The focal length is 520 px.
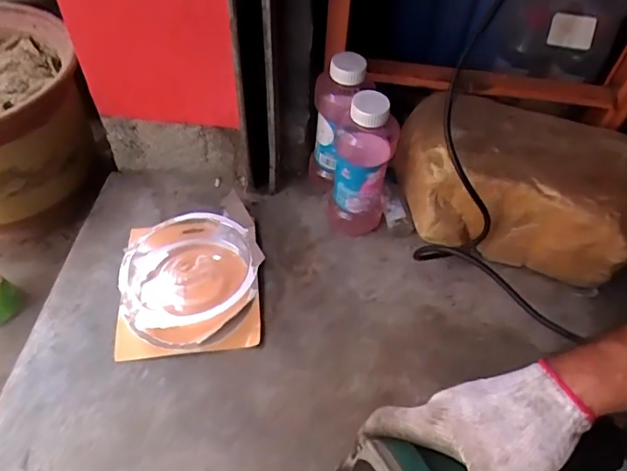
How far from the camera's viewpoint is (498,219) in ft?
1.974

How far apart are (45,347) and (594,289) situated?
0.646 meters

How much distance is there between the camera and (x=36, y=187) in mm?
716

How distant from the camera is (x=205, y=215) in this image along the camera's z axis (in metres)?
0.649

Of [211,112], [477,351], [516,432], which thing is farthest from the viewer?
[211,112]

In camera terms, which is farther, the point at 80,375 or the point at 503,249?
the point at 503,249

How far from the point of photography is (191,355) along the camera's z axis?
1.910ft

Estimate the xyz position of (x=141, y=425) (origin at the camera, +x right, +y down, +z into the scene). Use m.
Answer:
(-0.170, 0.188, 0.534)

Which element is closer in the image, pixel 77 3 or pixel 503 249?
pixel 77 3

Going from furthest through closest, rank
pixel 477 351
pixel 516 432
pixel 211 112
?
pixel 211 112
pixel 477 351
pixel 516 432

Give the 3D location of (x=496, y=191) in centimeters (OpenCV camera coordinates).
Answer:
(20.5, -5.0, 57.4)

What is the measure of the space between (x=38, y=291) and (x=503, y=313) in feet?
2.045

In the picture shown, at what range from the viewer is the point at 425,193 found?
1.989 feet

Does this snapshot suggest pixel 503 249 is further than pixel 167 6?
Yes

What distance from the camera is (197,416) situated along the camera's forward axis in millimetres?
544

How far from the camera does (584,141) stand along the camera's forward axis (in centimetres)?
64.7

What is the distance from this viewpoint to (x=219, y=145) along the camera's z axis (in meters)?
0.715

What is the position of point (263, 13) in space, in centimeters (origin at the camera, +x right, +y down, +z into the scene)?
(-4.8, -21.5, 51.2)

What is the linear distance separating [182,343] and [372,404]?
218 millimetres

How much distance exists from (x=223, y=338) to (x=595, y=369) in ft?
1.284

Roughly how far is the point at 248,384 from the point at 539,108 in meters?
0.518

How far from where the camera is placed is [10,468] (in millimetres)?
508

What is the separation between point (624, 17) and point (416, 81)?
323 millimetres
